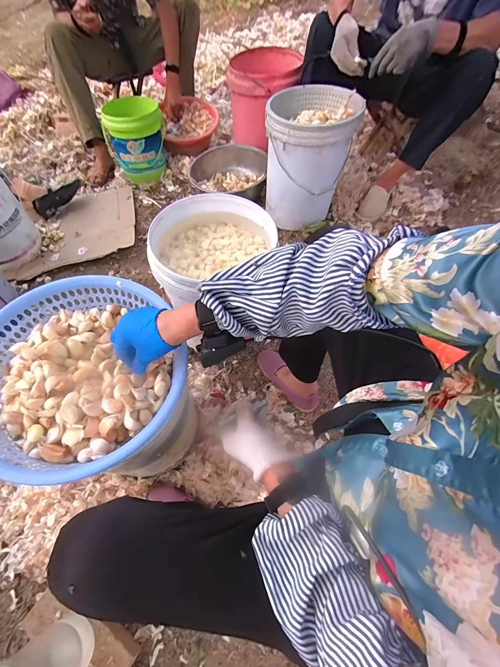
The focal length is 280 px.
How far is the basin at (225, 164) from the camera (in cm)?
136.1
